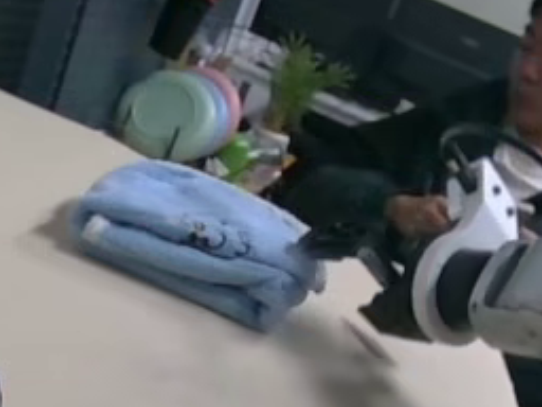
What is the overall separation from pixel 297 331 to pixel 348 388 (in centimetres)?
6.7

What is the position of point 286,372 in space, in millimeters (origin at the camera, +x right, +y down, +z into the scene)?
(8, 92, 449)

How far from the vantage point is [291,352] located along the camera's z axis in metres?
0.477

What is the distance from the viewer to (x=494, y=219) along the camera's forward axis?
475mm

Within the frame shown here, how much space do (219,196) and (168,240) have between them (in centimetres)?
7.1

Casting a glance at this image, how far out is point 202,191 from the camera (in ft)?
1.882

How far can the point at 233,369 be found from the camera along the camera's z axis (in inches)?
16.64

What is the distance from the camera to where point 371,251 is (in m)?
0.509

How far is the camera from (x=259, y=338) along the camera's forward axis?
0.479 metres

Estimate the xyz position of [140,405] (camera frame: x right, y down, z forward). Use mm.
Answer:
(-55, 86, 344)

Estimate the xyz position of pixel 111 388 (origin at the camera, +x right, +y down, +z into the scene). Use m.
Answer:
(-0.069, 0.079, 0.348)

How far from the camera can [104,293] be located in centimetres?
45.1

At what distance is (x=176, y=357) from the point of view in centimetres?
40.9

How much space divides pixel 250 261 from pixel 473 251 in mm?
130

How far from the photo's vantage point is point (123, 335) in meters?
0.408
